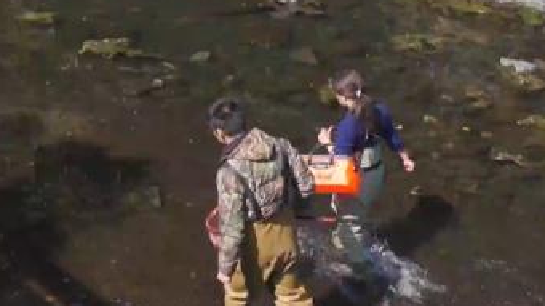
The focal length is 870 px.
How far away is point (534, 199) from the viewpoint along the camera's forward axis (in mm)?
10135

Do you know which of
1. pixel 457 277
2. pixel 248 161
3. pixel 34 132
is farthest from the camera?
pixel 34 132

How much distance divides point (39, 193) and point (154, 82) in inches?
133

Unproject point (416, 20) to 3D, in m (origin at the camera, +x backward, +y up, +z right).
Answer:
(-16.15, 2.44, 2.65)

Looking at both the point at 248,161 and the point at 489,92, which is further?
the point at 489,92

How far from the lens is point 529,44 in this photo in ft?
49.9

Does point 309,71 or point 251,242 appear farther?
point 309,71

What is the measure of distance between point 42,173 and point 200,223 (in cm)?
217

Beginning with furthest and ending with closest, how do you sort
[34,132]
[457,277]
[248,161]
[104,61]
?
[104,61] → [34,132] → [457,277] → [248,161]

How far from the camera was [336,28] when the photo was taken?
15.4 meters

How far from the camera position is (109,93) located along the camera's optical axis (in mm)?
12387

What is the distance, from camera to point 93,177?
33.4ft

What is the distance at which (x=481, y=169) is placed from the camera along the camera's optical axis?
1080cm

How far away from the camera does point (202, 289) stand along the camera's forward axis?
27.1ft

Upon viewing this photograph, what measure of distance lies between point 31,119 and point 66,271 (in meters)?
3.76

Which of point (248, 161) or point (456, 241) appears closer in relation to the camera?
point (248, 161)

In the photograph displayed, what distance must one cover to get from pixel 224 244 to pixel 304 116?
5.70 metres

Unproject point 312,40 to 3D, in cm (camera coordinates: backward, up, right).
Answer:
(-1479, 189, 67)

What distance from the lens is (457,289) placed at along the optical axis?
8418mm

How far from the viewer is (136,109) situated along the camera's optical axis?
11953 millimetres

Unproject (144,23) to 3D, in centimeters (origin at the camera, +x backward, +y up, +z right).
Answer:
(-1509, 223, -220)

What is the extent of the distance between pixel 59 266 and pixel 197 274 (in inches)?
53.2

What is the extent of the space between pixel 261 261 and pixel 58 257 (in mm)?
2820
